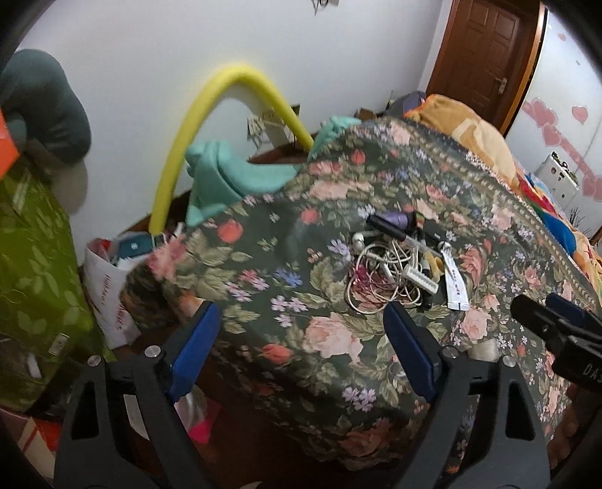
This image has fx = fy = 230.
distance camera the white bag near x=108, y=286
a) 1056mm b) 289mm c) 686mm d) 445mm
d
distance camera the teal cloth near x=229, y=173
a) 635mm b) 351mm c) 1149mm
a
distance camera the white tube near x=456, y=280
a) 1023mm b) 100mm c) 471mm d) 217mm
d
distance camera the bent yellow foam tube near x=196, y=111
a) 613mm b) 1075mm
a
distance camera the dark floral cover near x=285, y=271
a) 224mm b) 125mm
a
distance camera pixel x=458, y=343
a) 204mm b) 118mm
a
